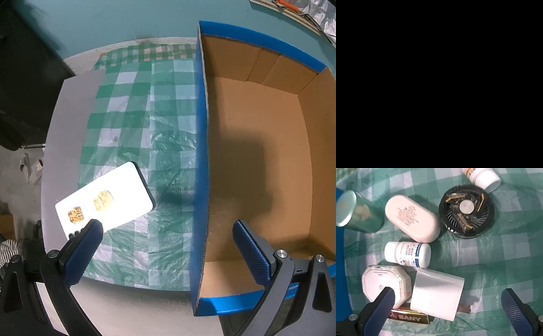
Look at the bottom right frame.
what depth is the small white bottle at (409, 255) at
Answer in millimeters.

Depth: 141 millimeters.

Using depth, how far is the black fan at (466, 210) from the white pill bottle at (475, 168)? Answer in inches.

Roughly 2 inches in a straight line.

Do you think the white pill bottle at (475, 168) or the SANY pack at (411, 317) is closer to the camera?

The closer one is the white pill bottle.

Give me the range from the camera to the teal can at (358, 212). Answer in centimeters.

Roughly 13 centimeters from the viewpoint.

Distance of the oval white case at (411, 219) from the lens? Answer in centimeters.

The camera is 14 centimeters from the oval white case at (411, 219).

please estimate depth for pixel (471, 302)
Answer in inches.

6 inches or so.

